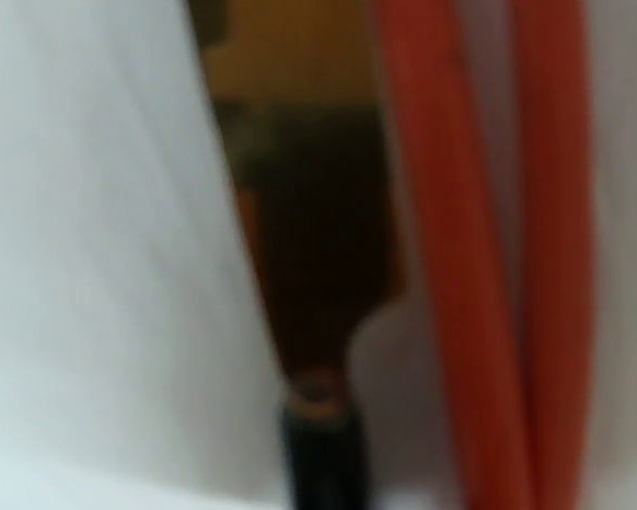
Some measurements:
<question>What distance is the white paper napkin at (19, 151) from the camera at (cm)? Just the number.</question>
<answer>8.6</answer>
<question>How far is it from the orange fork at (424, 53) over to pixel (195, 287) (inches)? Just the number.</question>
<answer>1.6</answer>
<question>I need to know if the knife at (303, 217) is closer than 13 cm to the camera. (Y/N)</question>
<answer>Y.</answer>
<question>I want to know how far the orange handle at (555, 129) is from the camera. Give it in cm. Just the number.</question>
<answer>7.1</answer>
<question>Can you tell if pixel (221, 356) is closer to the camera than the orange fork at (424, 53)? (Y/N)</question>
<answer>N.</answer>
